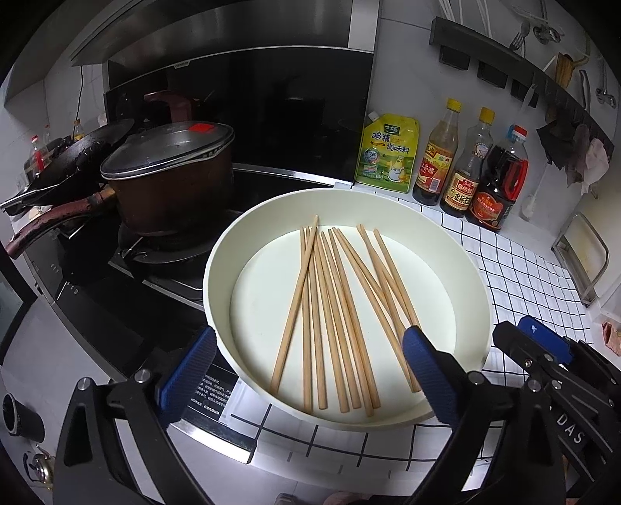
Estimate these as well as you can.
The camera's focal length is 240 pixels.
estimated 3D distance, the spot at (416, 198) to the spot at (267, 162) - 36 cm
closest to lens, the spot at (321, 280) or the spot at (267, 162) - the spot at (321, 280)
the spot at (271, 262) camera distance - 29 cm
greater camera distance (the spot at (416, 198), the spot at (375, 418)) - the spot at (416, 198)
